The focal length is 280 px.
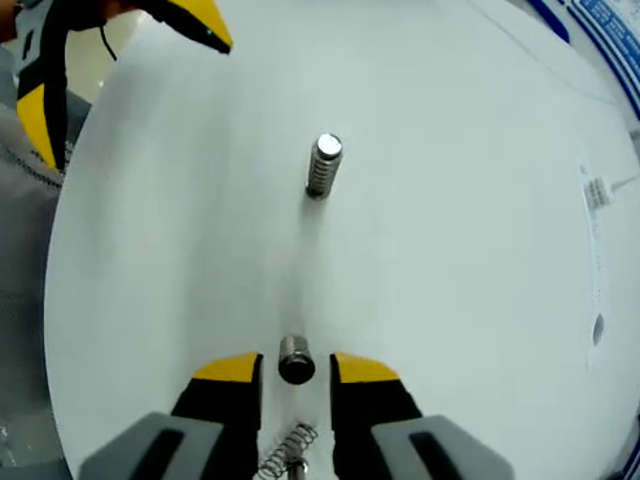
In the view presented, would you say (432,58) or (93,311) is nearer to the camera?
(93,311)

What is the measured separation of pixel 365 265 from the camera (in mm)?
172

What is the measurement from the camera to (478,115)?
0.213 m

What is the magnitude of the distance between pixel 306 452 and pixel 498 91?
0.386 metres

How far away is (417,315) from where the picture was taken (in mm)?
170

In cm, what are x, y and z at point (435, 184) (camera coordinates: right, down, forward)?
(8.8, -4.1, 19.0)

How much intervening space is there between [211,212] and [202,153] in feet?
0.153

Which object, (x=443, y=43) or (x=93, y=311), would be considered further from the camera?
(x=443, y=43)

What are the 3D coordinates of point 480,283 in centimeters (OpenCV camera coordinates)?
(12.1, 3.4, 17.9)

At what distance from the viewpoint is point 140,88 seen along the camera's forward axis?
18.1 cm

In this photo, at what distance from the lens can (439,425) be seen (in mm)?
50

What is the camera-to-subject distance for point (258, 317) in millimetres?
159

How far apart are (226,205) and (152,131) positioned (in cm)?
9.5

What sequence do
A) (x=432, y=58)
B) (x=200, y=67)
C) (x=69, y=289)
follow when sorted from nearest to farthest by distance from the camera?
(x=69, y=289) < (x=200, y=67) < (x=432, y=58)

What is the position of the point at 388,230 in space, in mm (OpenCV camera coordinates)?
(46, -6, 178)

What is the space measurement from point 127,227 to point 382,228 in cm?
17.8

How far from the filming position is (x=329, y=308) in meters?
0.165

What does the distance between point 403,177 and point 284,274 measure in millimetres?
108

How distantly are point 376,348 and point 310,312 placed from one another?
0.049 meters

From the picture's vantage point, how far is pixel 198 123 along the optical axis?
0.587 ft

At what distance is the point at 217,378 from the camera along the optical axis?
81mm

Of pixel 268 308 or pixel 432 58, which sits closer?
pixel 268 308

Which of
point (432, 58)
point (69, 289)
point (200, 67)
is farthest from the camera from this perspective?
point (432, 58)
